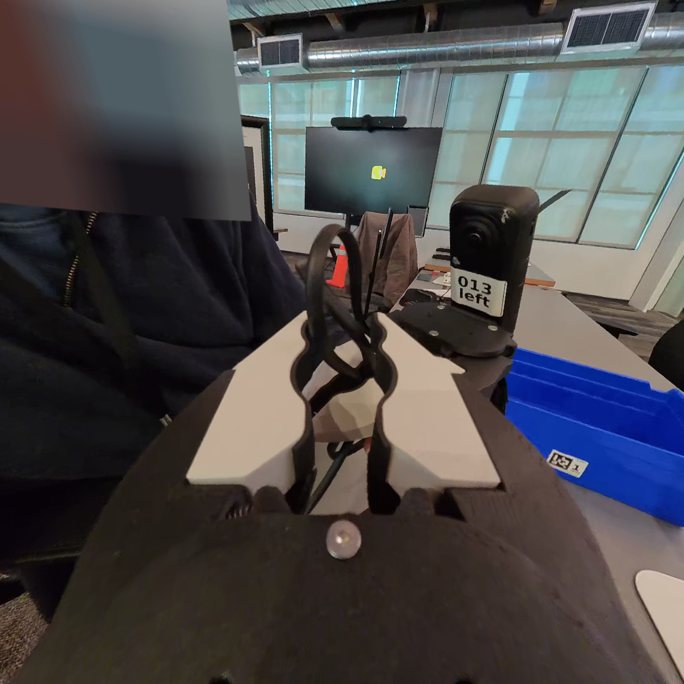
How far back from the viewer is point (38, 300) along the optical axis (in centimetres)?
20.2

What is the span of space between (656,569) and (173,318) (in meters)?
0.572

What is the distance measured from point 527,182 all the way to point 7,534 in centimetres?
562.4

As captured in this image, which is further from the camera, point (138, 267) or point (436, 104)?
point (436, 104)

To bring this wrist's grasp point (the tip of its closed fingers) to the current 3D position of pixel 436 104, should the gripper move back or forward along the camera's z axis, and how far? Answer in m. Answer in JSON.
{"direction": "forward", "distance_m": 4.058}

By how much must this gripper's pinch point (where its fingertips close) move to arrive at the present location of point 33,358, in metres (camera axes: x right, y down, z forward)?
(-0.217, 0.026, 0.049)

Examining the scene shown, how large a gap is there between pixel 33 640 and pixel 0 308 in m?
1.110

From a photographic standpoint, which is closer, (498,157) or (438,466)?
(438,466)

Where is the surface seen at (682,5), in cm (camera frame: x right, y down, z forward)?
(341.4, -336.8, 287.5)

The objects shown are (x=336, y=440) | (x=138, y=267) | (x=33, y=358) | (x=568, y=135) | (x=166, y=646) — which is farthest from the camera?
(x=568, y=135)

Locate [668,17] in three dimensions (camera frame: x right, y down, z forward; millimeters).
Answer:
(3149, -3129, 2768)

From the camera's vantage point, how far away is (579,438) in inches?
14.52

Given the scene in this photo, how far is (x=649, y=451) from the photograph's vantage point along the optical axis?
0.333 meters

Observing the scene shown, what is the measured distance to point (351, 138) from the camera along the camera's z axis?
136.66 inches

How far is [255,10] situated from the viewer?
290.0 cm

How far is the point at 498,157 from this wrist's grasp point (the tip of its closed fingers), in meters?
5.456

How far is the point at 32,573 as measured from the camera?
0.233m

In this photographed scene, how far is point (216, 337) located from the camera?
13.27 inches

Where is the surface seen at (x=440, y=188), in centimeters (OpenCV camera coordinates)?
(160.9, -250.2, 467.1)

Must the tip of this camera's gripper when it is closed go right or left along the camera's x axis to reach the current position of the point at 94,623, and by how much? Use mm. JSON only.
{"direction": "left", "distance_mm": 37}

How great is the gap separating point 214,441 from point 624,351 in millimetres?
1198

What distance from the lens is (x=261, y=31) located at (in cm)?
406.1

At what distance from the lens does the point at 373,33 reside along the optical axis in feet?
12.556

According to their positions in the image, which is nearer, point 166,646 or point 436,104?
point 166,646

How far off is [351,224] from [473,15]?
278.4 cm

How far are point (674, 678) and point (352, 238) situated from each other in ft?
1.405

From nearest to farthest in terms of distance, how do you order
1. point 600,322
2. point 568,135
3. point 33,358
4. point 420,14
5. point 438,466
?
point 438,466
point 33,358
point 600,322
point 420,14
point 568,135
